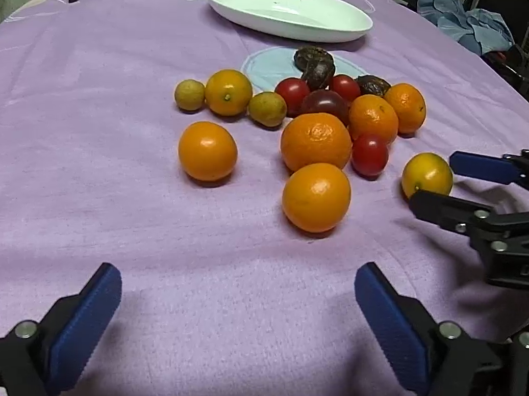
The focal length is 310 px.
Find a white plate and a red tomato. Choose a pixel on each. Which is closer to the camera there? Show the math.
White plate: at (281, 9), depth ≈ 46.8 cm
Red tomato: at (369, 157), depth ≈ 20.0 cm
Compare the depths: 20.0 < 46.8
Closer to the camera: red tomato
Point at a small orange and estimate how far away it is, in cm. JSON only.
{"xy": [315, 136], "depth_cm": 18.1}
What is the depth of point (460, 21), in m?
0.94
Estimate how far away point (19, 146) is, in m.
0.20
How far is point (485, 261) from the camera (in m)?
0.10
